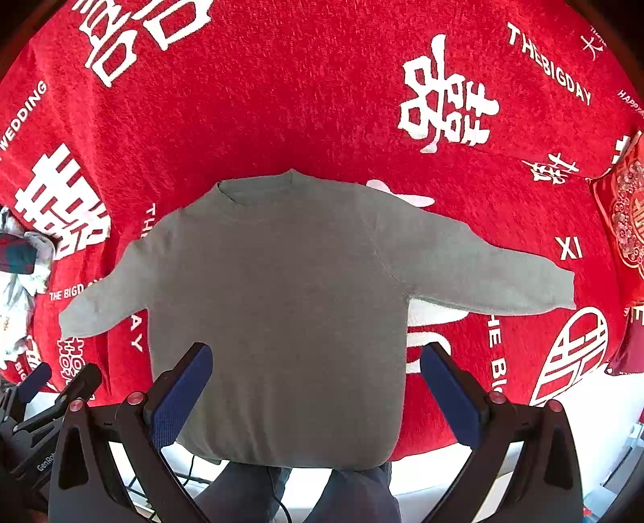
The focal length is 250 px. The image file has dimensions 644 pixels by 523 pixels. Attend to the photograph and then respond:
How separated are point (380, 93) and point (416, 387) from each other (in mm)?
411

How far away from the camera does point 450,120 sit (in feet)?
0.95

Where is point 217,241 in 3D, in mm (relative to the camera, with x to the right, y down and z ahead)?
(-160, -53, 381)

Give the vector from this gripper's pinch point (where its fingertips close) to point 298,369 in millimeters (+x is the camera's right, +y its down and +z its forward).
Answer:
(-24, 94, 195)

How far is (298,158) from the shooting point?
36.4 centimetres

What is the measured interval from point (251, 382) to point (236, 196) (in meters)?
0.30

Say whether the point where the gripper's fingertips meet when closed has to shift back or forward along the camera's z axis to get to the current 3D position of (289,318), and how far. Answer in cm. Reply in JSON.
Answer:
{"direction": "forward", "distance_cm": 21.2}

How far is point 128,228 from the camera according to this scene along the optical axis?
1.498 ft

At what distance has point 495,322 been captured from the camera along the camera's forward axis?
1.076 ft

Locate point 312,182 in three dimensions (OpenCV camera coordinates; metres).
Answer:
(-0.005, -0.150, 0.384)

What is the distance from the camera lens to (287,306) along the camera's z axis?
34.5 centimetres

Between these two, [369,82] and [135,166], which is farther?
[135,166]

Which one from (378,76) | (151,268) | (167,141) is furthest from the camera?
(151,268)

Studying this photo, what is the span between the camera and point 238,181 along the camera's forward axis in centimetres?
38.9

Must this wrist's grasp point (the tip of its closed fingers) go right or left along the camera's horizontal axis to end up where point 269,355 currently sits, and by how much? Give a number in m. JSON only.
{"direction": "left", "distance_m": 0.065}

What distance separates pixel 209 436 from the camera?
321mm

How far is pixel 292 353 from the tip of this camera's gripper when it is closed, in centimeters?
21.5

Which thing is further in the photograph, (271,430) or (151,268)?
(151,268)

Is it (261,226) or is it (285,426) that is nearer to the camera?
(285,426)

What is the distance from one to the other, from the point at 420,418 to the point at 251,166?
0.47 m

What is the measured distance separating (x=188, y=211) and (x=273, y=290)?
22.8 centimetres

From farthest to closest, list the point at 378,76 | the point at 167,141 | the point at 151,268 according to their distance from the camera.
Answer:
the point at 151,268 → the point at 167,141 → the point at 378,76

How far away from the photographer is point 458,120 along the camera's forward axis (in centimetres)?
28.9

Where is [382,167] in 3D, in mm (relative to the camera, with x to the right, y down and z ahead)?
(116, -185, 390)

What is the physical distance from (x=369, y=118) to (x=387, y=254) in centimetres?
20.1

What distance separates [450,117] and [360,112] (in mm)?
147

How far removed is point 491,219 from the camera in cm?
37.9
